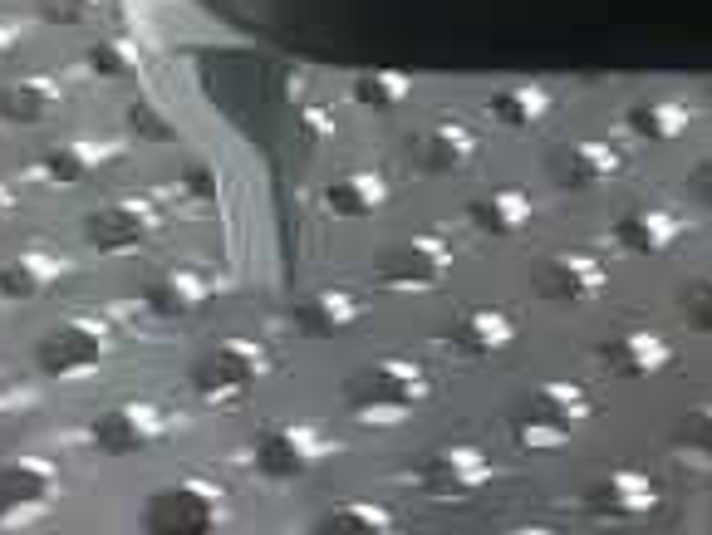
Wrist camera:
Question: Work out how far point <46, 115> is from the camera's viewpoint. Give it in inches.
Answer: 8.5 inches

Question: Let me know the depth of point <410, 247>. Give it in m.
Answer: 0.199 meters

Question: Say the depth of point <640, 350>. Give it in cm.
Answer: 18.8 centimeters

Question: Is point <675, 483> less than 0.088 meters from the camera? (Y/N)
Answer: N

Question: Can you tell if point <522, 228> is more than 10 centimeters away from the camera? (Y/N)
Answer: Y

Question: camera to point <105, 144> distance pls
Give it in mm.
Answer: 212 millimeters

